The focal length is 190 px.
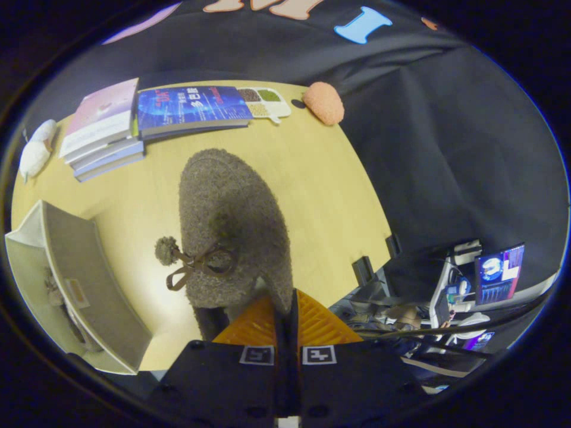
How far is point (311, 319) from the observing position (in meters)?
0.094

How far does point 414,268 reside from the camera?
132.6 centimetres

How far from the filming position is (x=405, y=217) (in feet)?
3.520

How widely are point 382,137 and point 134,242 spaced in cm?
116.6

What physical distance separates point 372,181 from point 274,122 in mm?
843

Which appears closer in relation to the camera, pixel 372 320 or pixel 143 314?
pixel 143 314

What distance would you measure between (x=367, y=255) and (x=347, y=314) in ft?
4.202

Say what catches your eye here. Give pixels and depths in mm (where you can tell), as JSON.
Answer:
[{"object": "small divided tray", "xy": [265, 101], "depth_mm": 501}, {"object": "lit screen", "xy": [499, 274]}, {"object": "pale storage box", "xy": [82, 279]}, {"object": "blue book", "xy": [191, 110], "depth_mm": 332}, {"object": "fuzzy grey-brown shoe", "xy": [232, 214]}, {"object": "wooden table", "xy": [322, 196], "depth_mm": 487}]

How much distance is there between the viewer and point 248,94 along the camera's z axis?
0.482 metres

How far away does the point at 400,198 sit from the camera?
1.029 metres

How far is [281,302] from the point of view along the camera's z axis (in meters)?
0.106

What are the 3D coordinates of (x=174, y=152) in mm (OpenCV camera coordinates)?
(-236, -152, 348)

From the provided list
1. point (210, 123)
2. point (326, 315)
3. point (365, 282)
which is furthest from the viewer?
point (365, 282)

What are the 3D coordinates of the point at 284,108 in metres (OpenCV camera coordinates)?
(-0.007, -0.379, 0.526)

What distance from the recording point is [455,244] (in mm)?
874

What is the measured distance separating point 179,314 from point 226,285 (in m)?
0.267

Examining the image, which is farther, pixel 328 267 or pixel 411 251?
pixel 411 251

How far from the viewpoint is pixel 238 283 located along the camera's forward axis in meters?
0.097
